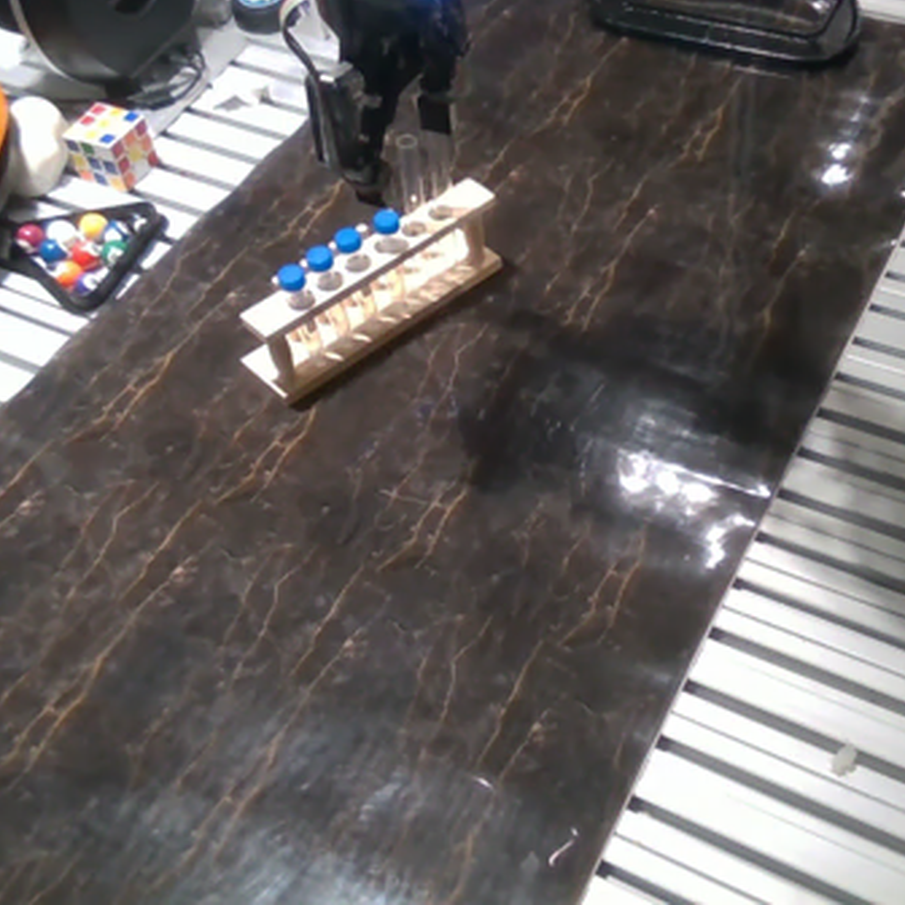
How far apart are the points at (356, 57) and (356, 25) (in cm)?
2.2
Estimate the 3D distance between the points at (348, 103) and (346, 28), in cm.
4.3
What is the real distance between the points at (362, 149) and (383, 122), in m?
0.021
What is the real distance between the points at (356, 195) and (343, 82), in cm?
9.3
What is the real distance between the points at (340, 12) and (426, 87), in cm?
12.7
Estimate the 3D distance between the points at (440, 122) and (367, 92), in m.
0.098
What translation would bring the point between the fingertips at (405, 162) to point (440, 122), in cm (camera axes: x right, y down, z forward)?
2.2, -3.2, 1.9
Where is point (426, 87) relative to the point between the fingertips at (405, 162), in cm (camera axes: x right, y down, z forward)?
1.4, -5.2, 0.2
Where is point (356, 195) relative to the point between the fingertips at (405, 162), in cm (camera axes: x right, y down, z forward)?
-2.6, 2.9, -3.9
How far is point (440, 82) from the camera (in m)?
0.832
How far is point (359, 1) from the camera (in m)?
0.708
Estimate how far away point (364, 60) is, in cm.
73.7
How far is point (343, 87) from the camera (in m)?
0.722
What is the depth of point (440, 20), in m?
0.814
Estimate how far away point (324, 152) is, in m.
0.760
